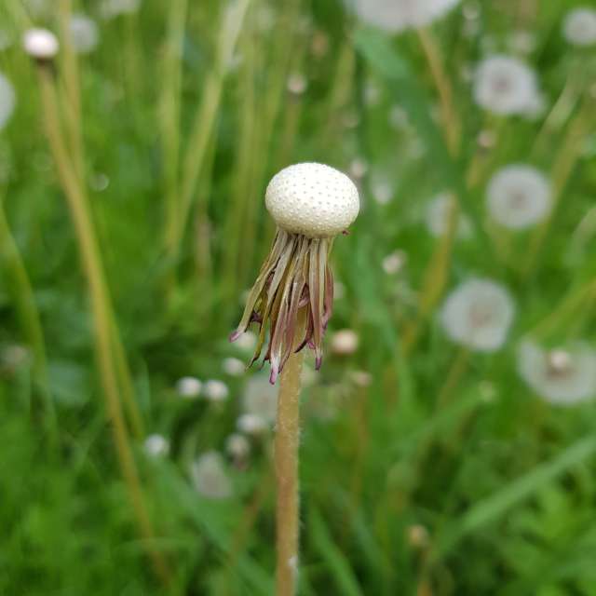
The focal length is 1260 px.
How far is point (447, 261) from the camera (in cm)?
66.4
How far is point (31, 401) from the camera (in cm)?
72.4
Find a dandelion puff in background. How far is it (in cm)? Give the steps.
Pixel: (478, 315)
Endpoints: (457, 343), (500, 284)
Size in the image = sqrt((500 - 457)**2 + (343 - 284)**2) = 73 px
Actual size ~ 3.9 cm
Distance = focal length * actual size / size in the image = 1260 * 3.9 / 73 = 67.3 cm
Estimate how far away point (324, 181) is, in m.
0.350
